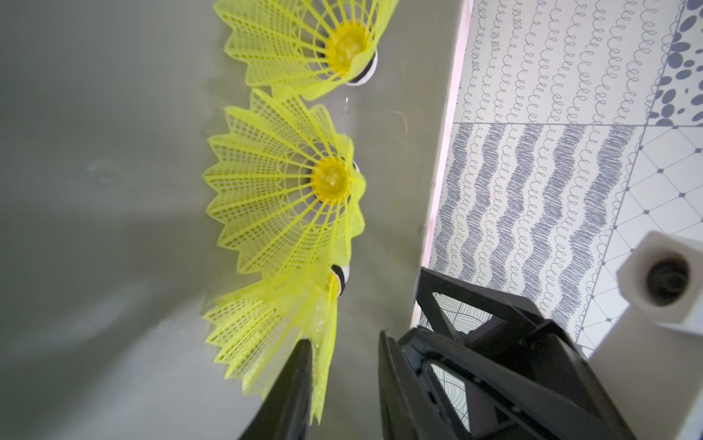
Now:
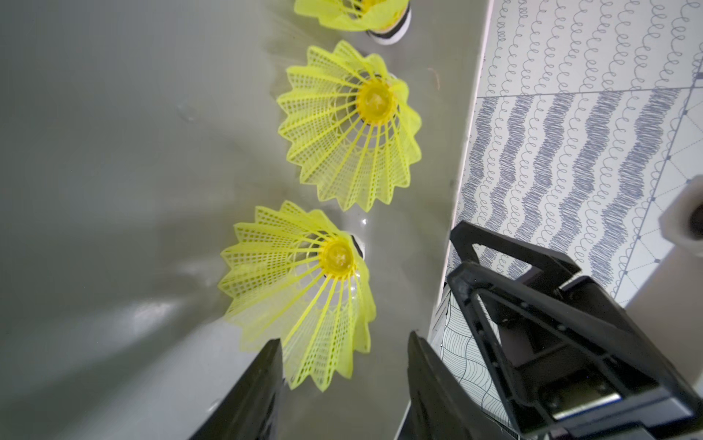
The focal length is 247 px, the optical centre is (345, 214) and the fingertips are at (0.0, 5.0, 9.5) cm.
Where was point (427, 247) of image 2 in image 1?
[396, 289]
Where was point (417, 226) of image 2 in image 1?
[386, 269]
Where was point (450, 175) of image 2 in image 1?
[419, 221]
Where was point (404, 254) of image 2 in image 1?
[373, 297]
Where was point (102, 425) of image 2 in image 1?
out of view
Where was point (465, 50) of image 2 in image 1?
[432, 96]
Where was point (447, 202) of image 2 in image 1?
[417, 245]
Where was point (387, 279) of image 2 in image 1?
[353, 323]
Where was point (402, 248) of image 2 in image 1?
[372, 291]
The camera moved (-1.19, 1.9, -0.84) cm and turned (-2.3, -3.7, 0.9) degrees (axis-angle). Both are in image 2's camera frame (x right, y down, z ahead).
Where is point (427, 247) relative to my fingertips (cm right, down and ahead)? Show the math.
In image 1: (396, 289)
Lens distortion: small
Corrected for the turn = (396, 289) rotated by (2.3, 3.7, -0.9) degrees = (413, 278)
Parallax in y = 278 - 247 = 31 px
Pixels from centre = 278 - 214 = 64 px
Depth = (focal length * move down - pixels from centre * move ahead) / parallax = (247 * 1.9 - 64 * (-0.84)) / 31 = (469.3 - (-53.76)) / 31 = 523.06 / 31 = 16.9 cm
Right of the camera: about 5.6 cm
Down from the camera: about 2.1 cm
Offset = (right, down, depth) - fingertips = (5.6, 2.1, 16.9) - (0.0, 5.0, 9.5) = (5.6, -2.9, 7.4) cm
Between the fingers? no
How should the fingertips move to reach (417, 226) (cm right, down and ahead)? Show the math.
In image 1: (386, 269)
Lens distortion: small, but non-square pixels can throw off triangulation
Depth: about 16.5 cm
Right of the camera = (x - centre x) * depth / focal length = (417 - 345) * 16.5 / 247 = 4.8 cm
Down from the camera = (y - centre y) * depth / focal length = (226 - 214) * 16.5 / 247 = 0.8 cm
Offset = (right, down, depth) - fingertips = (4.8, 0.8, 16.5) - (0.0, 5.0, 9.5) = (4.8, -4.2, 7.0) cm
Between the fingers? no
